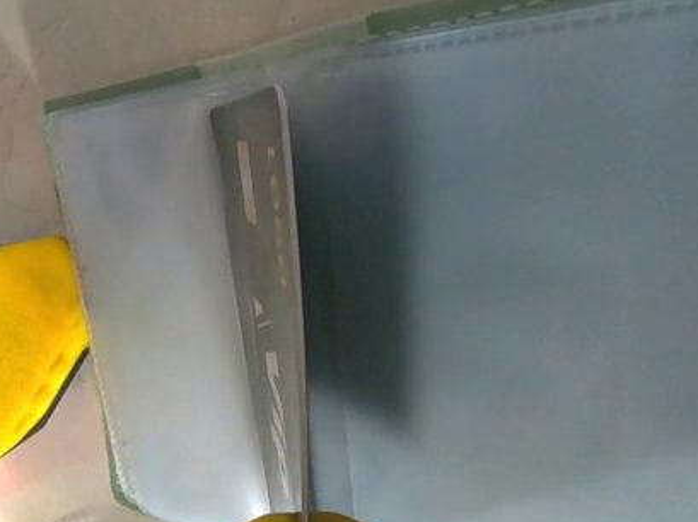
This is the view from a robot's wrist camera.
Seen from the camera, which is farther off, the spot at pixel column 101, row 451 or the spot at pixel column 130, row 142?
Answer:
spot at pixel column 101, row 451
Given the spot at pixel column 533, row 198 and the spot at pixel column 137, row 492, return the one closer to the camera.
Answer:
spot at pixel column 533, row 198
How far off is the spot at pixel column 562, row 135 from whoever took this picture? I need it in m.
Answer:
0.080
Based on this photo, what's the distance between the spot at pixel column 533, row 198 and the spot at pixel column 101, row 451? I need it in m.
Answer:
0.157
How far is the spot at pixel column 33, row 314 from me, looking through this camera? I need it in m.
Answer:
0.154
What depth does the camera see the spot at pixel column 144, row 41 at? I need it in m.
Answer:
0.132
The spot at pixel column 137, row 492 to the spot at pixel column 562, row 135, how far? I need it in m.
Answer:
0.127
How far is the spot at pixel column 33, row 314 to the spot at pixel column 130, row 142? I need it in m.
Answer:
0.054
